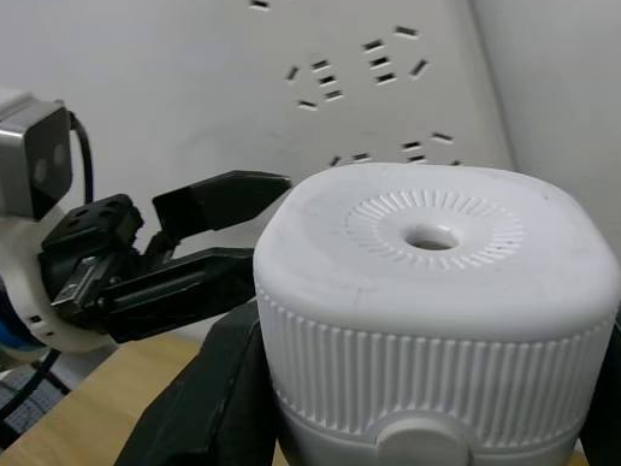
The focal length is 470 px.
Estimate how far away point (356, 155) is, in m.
0.221
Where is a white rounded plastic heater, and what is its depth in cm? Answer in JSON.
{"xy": [438, 302], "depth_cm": 6.0}
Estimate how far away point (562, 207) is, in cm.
8.5
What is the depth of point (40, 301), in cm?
18.2
